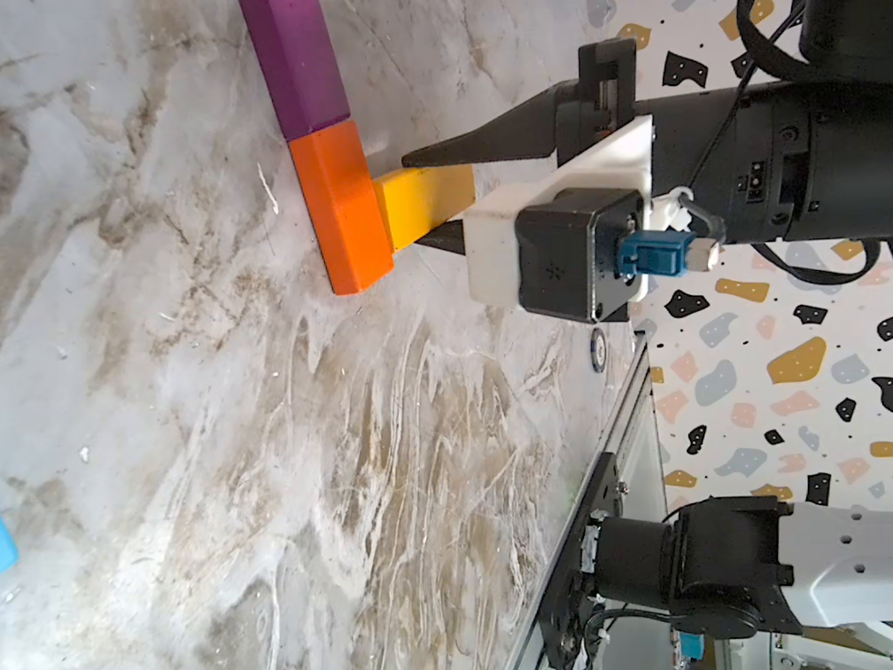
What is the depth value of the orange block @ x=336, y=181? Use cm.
23.3 cm
